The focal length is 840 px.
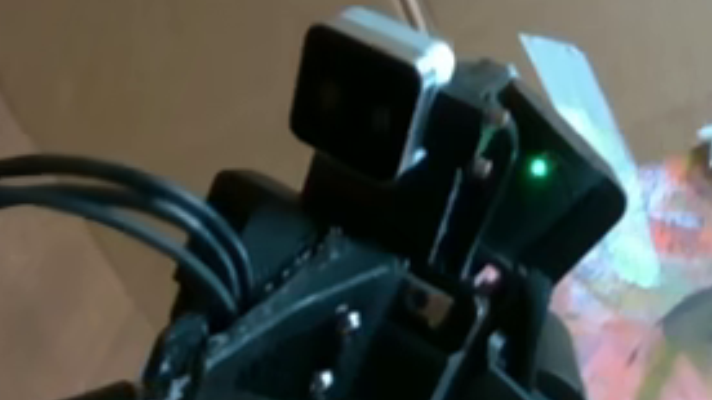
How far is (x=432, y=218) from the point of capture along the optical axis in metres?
0.267

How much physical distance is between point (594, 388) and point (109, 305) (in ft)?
1.978

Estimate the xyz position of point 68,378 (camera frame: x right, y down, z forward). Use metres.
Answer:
(-0.283, 0.176, 0.819)

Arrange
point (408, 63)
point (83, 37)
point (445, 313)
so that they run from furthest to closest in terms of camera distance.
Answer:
point (83, 37), point (445, 313), point (408, 63)

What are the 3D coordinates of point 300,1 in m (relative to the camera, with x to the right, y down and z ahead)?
(-0.055, -0.196, 0.854)

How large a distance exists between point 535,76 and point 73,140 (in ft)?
1.633

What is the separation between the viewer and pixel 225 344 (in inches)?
8.24

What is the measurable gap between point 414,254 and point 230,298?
74 mm

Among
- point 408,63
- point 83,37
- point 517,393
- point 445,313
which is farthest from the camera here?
point 83,37

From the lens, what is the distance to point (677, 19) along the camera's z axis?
2.791 feet

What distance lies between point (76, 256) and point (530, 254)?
69.9cm

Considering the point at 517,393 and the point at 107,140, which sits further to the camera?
the point at 107,140

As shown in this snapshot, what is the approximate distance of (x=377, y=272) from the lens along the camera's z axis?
249 millimetres

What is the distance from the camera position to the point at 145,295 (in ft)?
3.272

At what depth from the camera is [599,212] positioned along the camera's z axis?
0.329m

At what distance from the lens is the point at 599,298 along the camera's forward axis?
0.995 meters

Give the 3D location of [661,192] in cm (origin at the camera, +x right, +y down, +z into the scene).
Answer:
(34.2, -0.8, 93.3)

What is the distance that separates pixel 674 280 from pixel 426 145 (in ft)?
2.663

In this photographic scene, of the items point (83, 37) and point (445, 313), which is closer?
point (445, 313)

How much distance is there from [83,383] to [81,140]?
26.3 cm

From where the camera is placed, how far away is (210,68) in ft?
2.899

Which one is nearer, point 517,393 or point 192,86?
point 517,393

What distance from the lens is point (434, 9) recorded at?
2.798ft
